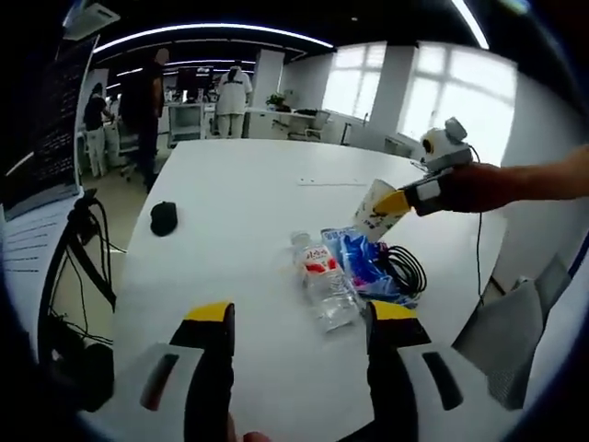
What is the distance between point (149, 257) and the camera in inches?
10.28

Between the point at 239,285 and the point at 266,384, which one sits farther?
the point at 239,285

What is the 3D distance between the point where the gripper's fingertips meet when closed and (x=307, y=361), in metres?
0.142

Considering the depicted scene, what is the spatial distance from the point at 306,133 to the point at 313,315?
10.501ft

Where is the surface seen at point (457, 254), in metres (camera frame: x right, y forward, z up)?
(0.476, 0.437, -0.105)

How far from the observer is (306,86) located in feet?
14.939

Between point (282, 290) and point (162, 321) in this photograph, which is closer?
point (162, 321)

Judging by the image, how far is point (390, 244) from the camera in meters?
0.421

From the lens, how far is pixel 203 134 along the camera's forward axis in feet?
6.571

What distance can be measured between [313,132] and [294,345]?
3.251 metres

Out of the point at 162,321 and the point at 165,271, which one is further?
the point at 165,271

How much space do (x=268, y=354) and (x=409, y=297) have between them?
0.252m

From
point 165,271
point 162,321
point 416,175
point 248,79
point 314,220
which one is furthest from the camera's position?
point 248,79

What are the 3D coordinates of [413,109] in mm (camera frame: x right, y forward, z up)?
(1720, 2222, 1682)

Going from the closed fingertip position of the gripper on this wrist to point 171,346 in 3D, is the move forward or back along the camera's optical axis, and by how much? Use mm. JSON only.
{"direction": "back", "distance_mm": 69}

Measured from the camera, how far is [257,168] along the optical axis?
0.645 m

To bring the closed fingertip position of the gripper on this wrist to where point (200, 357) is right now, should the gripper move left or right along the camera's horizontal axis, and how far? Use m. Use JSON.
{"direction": "left", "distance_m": 0.037}

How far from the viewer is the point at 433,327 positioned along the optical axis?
0.797 ft

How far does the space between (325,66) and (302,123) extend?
7.249 ft

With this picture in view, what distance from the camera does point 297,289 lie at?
28.4cm

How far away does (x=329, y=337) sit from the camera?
0.226 metres

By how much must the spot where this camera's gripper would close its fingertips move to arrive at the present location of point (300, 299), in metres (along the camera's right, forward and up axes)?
(0.003, 0.146, -0.067)

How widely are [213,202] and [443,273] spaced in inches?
23.09

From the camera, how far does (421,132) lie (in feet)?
7.300

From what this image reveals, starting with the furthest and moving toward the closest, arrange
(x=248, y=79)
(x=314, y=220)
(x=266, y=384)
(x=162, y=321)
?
(x=248, y=79) → (x=314, y=220) → (x=162, y=321) → (x=266, y=384)

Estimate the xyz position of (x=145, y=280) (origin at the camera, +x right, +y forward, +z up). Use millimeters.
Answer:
(-246, 225, -96)

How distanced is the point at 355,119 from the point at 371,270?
3.733m
